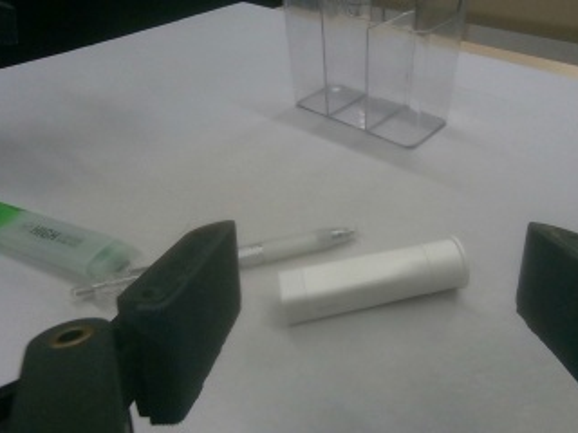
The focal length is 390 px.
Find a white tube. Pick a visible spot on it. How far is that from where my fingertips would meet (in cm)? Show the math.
Where the fingertips would meet: at (373, 239), depth: about 11.2 cm
White tube: at (372, 278), depth: about 18.0 cm
Ahead = object depth - fingertip depth = 18.0 - 11.2 = 6.8 cm
Right of the fingertips: about 0.5 cm
Down from the fingertips: about 2.2 cm
Total distance = sqrt(ahead^2 + right^2 + down^2) = sqrt(6.8^2 + 0.5^2 + 2.2^2) = 7.2 cm
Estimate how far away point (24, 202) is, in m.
0.260
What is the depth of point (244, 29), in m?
0.520
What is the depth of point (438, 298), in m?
0.197
